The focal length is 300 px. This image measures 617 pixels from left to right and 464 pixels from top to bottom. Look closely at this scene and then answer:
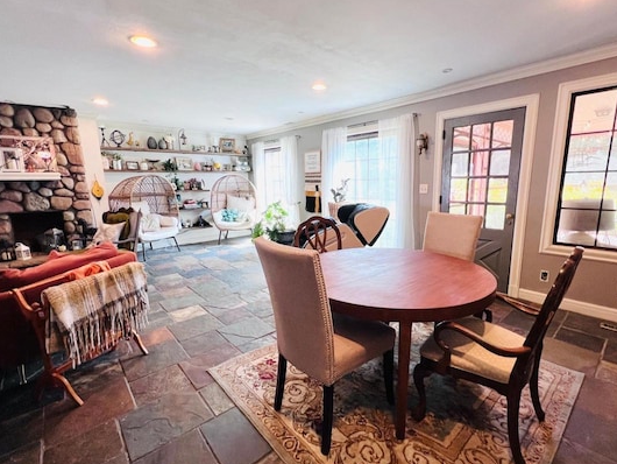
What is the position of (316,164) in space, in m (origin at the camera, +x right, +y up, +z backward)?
(0.16, 1.16, -5.33)

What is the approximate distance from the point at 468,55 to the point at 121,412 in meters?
3.52

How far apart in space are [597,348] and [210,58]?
382 cm

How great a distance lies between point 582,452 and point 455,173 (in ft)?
8.98

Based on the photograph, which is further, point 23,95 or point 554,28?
point 23,95

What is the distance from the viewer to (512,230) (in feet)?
9.81

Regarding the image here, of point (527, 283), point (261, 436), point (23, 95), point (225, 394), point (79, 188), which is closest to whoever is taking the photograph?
point (261, 436)

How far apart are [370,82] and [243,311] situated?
2.71 meters

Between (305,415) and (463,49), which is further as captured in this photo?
(463,49)

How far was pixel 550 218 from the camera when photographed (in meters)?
2.71

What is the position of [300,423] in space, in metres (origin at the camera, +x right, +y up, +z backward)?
(-0.03, -1.01, -1.59)

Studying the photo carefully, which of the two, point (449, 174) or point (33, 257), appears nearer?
point (449, 174)

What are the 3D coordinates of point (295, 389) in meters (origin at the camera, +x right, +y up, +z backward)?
(-0.07, -0.97, -1.86)

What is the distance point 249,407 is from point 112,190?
5139 mm

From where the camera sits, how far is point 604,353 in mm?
2010

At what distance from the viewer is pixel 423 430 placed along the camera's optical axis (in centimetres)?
148

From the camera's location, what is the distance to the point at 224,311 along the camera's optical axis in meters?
3.03

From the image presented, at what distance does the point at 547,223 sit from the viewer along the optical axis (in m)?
2.73

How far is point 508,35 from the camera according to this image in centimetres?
211

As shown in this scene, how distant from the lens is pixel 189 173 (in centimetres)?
644

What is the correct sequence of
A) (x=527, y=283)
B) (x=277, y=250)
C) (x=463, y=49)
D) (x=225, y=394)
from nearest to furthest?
(x=277, y=250) → (x=225, y=394) → (x=463, y=49) → (x=527, y=283)

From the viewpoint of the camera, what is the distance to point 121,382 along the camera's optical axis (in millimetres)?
2037

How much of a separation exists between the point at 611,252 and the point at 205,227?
6277 millimetres
